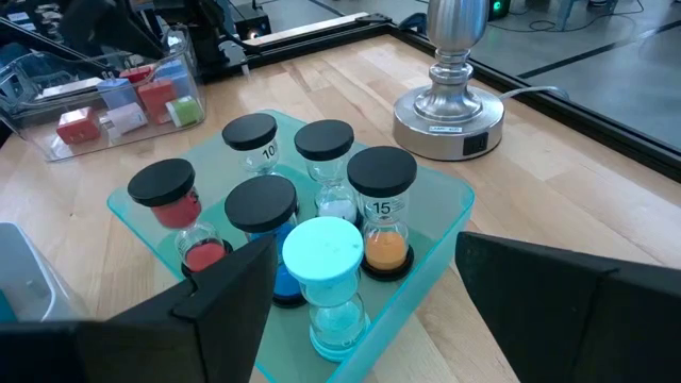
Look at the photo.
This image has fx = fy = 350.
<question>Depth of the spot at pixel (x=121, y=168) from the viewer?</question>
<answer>451 millimetres.</answer>
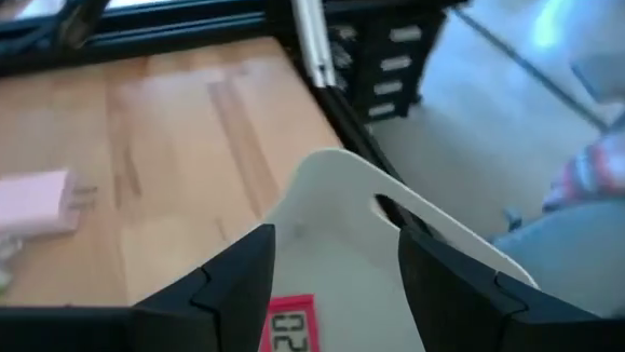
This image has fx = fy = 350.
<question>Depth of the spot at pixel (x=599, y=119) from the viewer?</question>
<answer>1658 millimetres.</answer>
